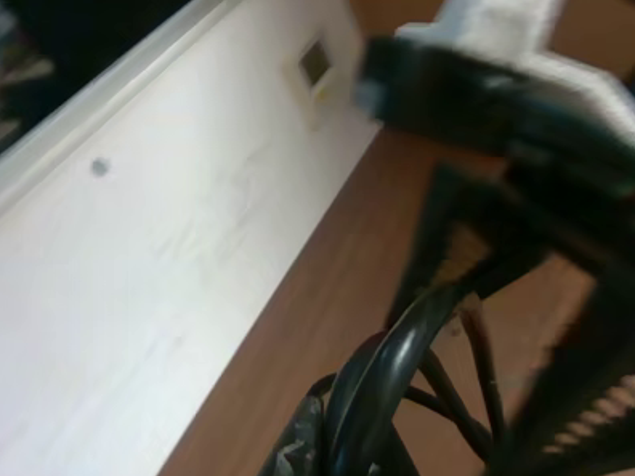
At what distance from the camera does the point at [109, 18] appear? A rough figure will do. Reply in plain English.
It's about 128 centimeters away.
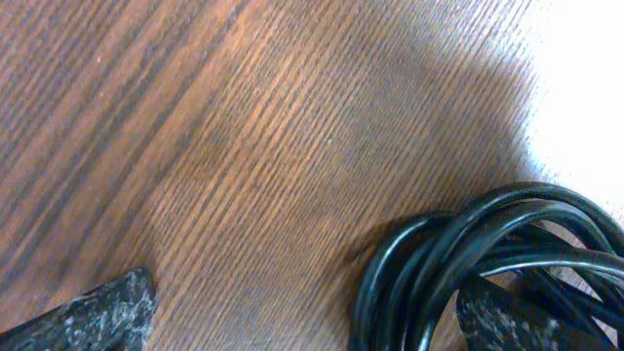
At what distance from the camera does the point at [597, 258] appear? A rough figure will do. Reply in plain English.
It's about 9 centimeters away.
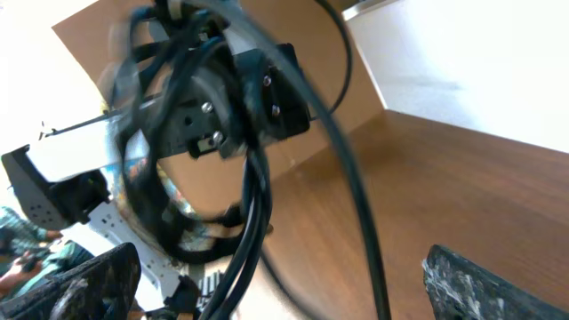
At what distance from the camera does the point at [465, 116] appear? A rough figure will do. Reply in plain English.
It's about 73 centimeters away.
